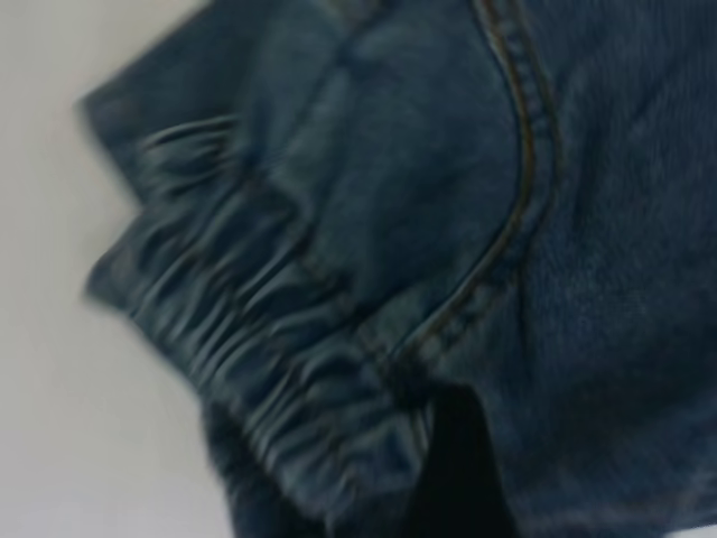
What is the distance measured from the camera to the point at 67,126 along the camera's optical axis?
229 mm

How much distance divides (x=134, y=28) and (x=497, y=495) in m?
0.19

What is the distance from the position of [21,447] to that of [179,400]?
0.07 m

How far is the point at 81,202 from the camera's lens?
0.773 ft

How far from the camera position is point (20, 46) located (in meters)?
0.22

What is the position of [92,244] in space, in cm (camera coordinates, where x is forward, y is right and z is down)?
(23.9, -9.4, -1.1)

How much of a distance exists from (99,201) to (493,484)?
0.607 feet

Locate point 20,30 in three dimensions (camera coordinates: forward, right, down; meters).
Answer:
(0.221, -0.110, -0.079)

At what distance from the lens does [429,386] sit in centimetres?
22.9

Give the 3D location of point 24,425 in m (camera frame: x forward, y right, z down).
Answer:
(0.265, -0.130, 0.057)

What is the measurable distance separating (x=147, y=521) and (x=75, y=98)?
0.514 feet

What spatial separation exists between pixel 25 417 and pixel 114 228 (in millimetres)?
88

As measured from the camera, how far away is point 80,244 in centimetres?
24.0

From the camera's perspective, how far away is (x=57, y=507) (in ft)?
0.89

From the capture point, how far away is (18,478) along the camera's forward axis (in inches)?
10.73

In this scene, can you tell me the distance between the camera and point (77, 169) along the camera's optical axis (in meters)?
0.23

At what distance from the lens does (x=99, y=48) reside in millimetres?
220

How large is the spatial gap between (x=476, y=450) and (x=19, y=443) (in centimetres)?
22.7
